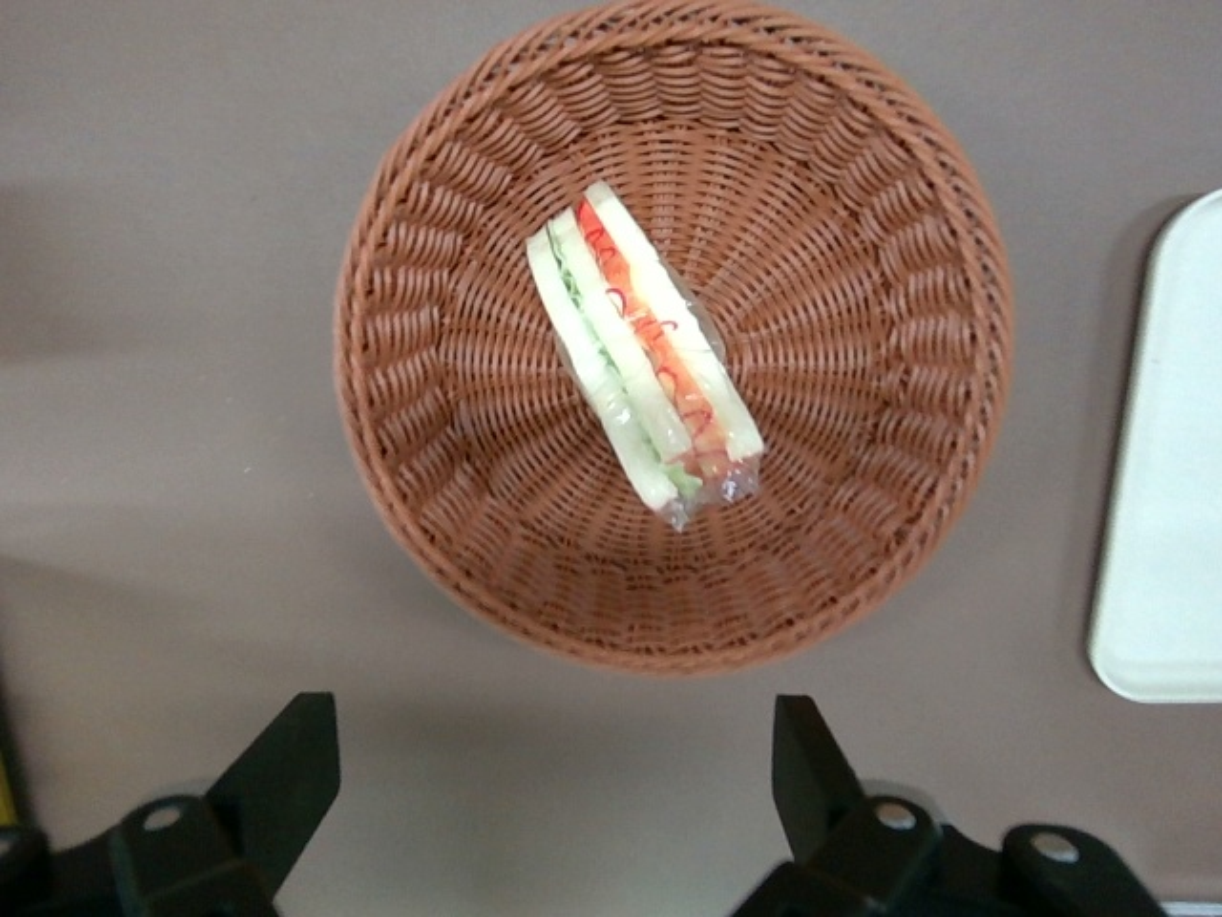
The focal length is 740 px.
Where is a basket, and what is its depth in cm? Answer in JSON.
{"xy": [440, 476], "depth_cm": 36.4}
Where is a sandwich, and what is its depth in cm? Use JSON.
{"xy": [648, 354], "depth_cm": 27.2}
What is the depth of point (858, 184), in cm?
32.2
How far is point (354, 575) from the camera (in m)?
0.41
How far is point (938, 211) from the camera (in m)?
0.30
